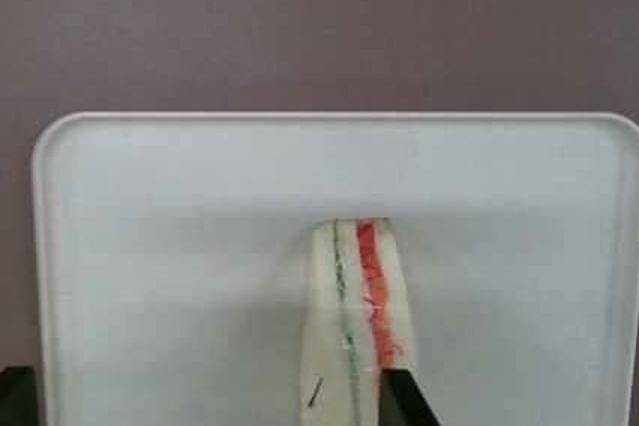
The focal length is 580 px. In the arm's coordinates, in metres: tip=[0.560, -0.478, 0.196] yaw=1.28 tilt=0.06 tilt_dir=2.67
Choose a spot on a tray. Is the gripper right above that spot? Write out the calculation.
Tray: pixel (177, 219)
Spot straight below the gripper: (231, 238)
Offset right in the picture ≈ -0.033 m
Offset up in the picture ≈ 0.012 m
Picture right, in the arm's axes = (cos(yaw), sin(yaw)) = (cos(1.28), sin(1.28)) = (0.287, 0.958)
Picture up, in the arm's axes = (-sin(yaw), cos(yaw)) = (-0.958, 0.287)
Move = offset right · picture right + offset up · picture up = -0.033 · (0.287, 0.958) + 0.012 · (-0.958, 0.287) = (-0.021, -0.028) m
Goal = tip + move = (0.560, -0.478) + (-0.021, -0.028) = (0.539, -0.506) m
Length of the move = √((-0.021)² + (-0.028)²) = 0.035 m
Lined up (within 0.02 m)? 0.035 ≥ 0.02, so no
